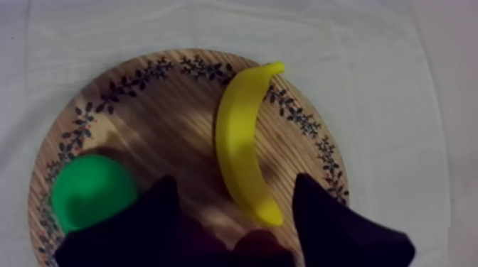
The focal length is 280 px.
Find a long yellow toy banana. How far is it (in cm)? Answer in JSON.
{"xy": [246, 90], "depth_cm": 21.6}
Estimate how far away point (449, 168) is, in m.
0.356
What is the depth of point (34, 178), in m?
0.177
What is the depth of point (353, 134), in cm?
28.6
